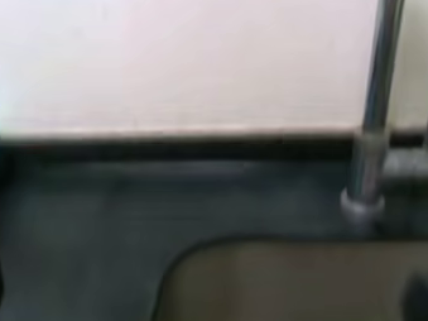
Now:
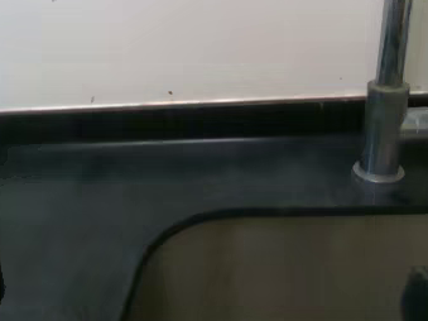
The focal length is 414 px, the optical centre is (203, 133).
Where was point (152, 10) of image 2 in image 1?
[166, 52]
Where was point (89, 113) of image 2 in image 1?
[110, 140]
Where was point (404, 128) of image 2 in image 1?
[385, 168]
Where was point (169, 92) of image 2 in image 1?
[181, 122]
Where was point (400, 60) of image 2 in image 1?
[382, 111]
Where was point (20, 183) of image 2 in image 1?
[53, 206]
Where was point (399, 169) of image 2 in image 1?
[381, 200]
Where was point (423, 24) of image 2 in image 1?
[407, 67]
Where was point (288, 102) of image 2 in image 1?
[287, 134]
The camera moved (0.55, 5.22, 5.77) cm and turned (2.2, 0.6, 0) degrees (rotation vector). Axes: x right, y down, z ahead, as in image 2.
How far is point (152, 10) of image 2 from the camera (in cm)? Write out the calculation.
Same point in image 1: (166, 52)
Lens distortion: small
Corrected for the turn = (166, 52) rotated by (-2.2, -0.6, 0) degrees = (162, 68)
Shift in y = 68 - 10 = 58 px
Pixels from centre = 68 - 133 = -65 px
Depth = (focal length * move down - pixels from centre * move ahead) / shift = (414 * 5.22 - (-65) * 5.77) / 58 = (2161.08 - (-375.05)) / 58 = 2536.13 / 58 = 43.7 cm
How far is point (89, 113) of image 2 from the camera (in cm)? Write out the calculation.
Same point in image 1: (110, 140)
Lens distortion: small
Corrected for the turn = (110, 140) rotated by (-2.2, -0.6, 0) degrees = (105, 156)
Shift in y = 156 - 113 = 43 px
Pixels from centre = 156 - 133 = 23 px
Depth = (focal length * move down - pixels from centre * move ahead) / shift = (414 * 5.22 - 23 * 5.77) / 43 = (2161.08 - 132.71) / 43 = 2028.37 / 43 = 47.2 cm
